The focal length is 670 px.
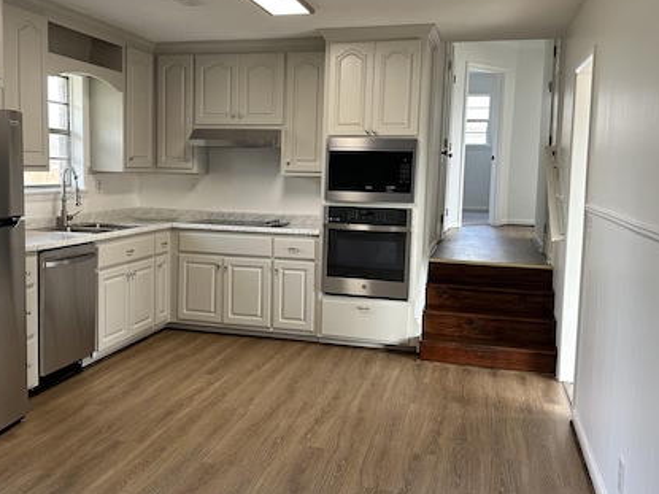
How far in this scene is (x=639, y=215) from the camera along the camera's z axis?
248 cm

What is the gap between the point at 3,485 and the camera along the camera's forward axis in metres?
2.79

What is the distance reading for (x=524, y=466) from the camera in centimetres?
330

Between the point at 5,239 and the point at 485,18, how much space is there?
339 cm

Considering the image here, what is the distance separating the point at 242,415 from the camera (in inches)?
147

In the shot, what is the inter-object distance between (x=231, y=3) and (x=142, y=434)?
2.64 m

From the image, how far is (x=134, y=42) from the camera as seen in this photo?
17.2ft

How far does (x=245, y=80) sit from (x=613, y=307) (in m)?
3.62

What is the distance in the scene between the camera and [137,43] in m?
5.30

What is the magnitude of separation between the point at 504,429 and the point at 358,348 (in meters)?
1.67

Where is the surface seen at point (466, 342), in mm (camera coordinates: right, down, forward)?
(987, 694, 5034)

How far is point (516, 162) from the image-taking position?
9576mm

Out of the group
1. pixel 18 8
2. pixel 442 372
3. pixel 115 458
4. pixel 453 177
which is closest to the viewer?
pixel 115 458

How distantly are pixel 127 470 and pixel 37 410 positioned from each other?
97 centimetres

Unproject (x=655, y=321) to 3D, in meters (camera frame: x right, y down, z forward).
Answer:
(1.02, 0.23, 2.23)

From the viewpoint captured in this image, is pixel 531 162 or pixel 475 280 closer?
pixel 475 280

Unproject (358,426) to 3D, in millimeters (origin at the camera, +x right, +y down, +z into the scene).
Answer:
(149, 969, 3676)

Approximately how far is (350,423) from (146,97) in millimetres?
3323

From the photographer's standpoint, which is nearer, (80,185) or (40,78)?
(40,78)

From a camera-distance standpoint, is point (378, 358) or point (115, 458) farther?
point (378, 358)

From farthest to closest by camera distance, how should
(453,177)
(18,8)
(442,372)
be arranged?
(453,177)
(442,372)
(18,8)

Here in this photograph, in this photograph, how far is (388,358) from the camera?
502 cm

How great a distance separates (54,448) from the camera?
3.17 m
